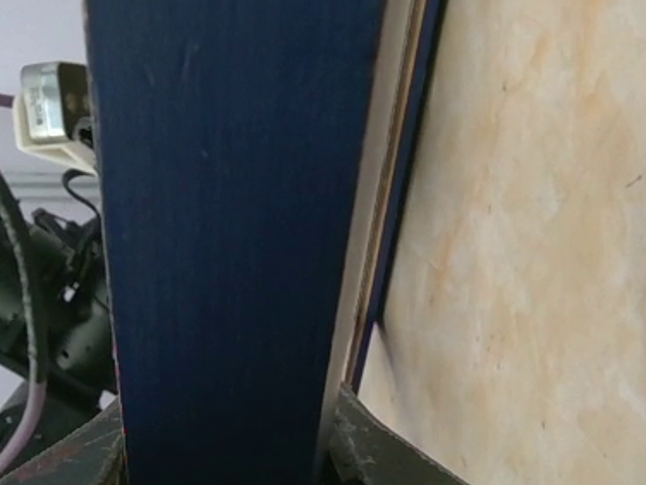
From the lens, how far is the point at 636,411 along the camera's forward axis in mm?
199

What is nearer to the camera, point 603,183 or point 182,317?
point 182,317

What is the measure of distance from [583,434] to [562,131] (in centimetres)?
9.3

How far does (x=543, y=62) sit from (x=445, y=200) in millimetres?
109

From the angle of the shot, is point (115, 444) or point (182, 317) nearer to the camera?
point (182, 317)

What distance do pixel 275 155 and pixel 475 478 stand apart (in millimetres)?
281

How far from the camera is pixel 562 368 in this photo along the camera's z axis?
0.783 ft

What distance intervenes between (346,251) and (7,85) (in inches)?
30.54

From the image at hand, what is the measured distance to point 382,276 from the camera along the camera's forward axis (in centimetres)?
46.6

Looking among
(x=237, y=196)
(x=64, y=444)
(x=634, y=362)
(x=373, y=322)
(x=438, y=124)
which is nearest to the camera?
(x=237, y=196)

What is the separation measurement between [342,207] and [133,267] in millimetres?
20

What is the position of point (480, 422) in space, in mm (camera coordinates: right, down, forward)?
(64, 74, 309)

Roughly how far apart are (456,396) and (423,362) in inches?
2.16

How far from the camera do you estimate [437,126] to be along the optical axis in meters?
0.377

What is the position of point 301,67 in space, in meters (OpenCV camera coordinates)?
(-0.002, -0.013, 0.058)

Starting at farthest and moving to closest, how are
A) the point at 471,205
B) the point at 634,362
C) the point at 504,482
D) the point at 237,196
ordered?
the point at 471,205 → the point at 504,482 → the point at 634,362 → the point at 237,196

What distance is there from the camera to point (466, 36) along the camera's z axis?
334 mm

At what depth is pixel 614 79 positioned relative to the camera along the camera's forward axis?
0.213 metres

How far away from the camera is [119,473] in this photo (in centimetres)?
8.6

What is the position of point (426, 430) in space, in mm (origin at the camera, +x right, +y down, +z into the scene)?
(52, 96, 381)

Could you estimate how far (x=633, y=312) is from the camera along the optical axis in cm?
20.1

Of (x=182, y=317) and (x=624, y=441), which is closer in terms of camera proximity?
(x=182, y=317)

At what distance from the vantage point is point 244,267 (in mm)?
68
